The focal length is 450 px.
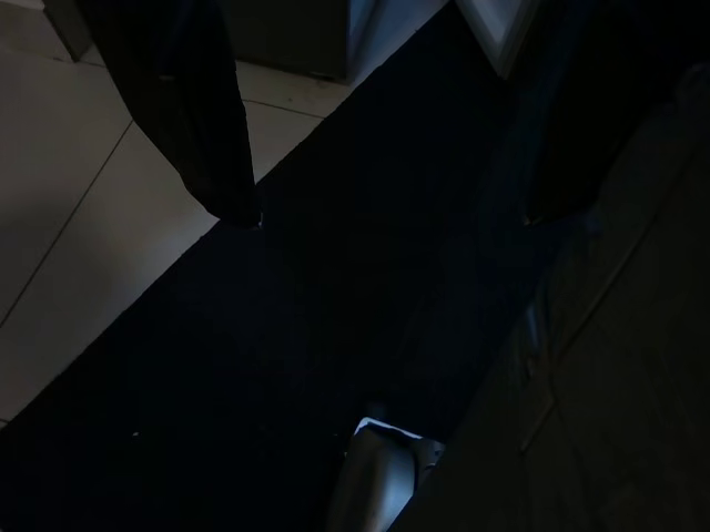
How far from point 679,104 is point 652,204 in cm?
1.6

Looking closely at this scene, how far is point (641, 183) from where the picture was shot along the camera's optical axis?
0.078m

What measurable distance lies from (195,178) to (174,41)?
27mm

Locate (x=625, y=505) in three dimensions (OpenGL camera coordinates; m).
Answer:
(0.060, -0.055, -0.100)

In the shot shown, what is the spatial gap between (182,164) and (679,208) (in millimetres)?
85

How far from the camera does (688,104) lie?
6.8 cm

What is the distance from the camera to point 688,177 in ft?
0.224

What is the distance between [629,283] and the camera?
3.57 inches

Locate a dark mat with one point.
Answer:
(334, 331)

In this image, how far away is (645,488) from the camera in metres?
0.096

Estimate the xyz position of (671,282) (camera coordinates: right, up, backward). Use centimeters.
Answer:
(5.0, -0.3, -7.0)

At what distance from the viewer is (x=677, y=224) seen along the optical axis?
71 mm

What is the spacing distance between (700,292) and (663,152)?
0.023 m

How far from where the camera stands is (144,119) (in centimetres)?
7.5

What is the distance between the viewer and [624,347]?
0.074 metres
